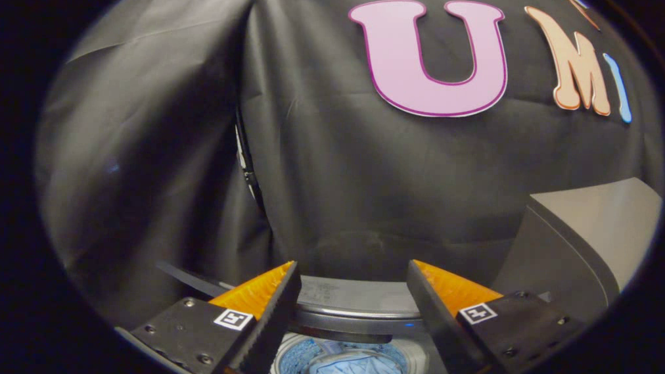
(1) Which is farther away in this picture, point x=222, y=312 or point x=254, y=127?
Solution: point x=254, y=127
(2) Taking depth into account, what's the distance between point x=207, y=173 and point x=397, y=125?
Solution: roughly 0.327 meters
(3) Checking: how far is point x=326, y=98 from my camera right now?
Solution: roughly 0.295 meters
(4) How far is point x=397, y=125 from me, looking through this camera?
Solution: roughly 0.279 meters
(5) Find the depth of point x=318, y=91.
Solution: roughly 0.294 meters
(6) For this image, is point x=207, y=173 less than 0.21 meters away from the camera? True or false?
Solution: false
(7) Camera distance of point x=305, y=231?
Solution: roughly 0.394 meters
